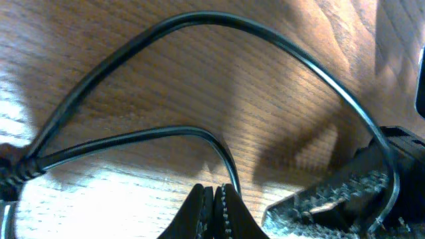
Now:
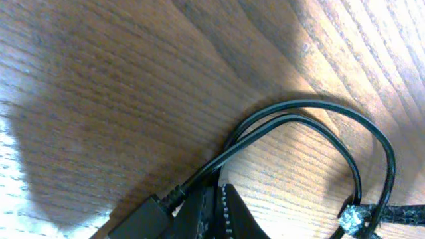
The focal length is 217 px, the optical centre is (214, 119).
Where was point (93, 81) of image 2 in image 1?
out of view
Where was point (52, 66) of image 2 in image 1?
out of view
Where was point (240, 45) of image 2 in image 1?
out of view
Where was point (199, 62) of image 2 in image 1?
out of view
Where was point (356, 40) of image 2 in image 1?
out of view
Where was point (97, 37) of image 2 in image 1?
out of view
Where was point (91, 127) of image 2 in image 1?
[94, 34]
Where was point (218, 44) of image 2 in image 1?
out of view
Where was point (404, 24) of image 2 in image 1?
out of view
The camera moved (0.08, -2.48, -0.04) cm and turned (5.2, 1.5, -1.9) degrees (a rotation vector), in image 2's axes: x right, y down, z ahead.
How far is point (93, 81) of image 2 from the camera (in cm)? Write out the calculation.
Match in image 1: out of view, so can't triangulate
Estimated depth ≈ 6.7 cm
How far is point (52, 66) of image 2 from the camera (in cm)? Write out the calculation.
Match in image 1: out of view, so can't triangulate
Estimated depth ≈ 6.1 cm
